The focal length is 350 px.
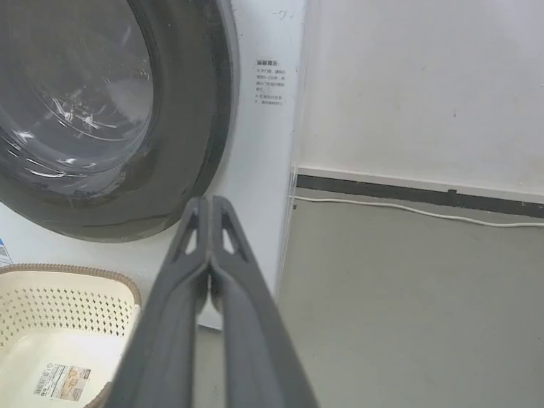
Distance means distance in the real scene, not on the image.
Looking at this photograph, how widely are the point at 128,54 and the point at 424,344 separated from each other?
68.5 centimetres

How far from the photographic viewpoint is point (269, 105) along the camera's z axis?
0.38 meters

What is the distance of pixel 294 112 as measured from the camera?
1.255 feet

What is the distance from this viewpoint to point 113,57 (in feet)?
1.35

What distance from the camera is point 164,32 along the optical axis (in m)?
0.32

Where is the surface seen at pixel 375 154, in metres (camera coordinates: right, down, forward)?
(0.263, -0.130, 0.981)

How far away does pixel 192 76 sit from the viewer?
0.33 metres

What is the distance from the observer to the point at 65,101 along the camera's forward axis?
46.1 centimetres

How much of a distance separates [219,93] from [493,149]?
2.747ft

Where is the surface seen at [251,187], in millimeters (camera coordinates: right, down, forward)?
(-27, -20, 444)

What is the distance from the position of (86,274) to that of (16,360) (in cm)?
21.6

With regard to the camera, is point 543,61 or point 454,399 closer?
point 454,399

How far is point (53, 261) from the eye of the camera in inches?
23.97

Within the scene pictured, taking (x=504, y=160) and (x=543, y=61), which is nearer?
(x=543, y=61)

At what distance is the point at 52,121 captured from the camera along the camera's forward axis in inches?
19.26

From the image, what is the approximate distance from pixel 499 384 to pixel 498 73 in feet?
2.05

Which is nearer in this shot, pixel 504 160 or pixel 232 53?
pixel 232 53

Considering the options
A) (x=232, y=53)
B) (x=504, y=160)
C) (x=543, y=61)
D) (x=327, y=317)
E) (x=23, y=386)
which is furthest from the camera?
(x=504, y=160)

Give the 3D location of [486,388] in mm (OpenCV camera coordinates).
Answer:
(341, 296, 637)

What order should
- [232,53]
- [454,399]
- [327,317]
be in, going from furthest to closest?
[327,317] → [454,399] → [232,53]

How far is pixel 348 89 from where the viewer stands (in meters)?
0.90

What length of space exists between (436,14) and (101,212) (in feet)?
2.57

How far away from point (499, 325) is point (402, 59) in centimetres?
57.7
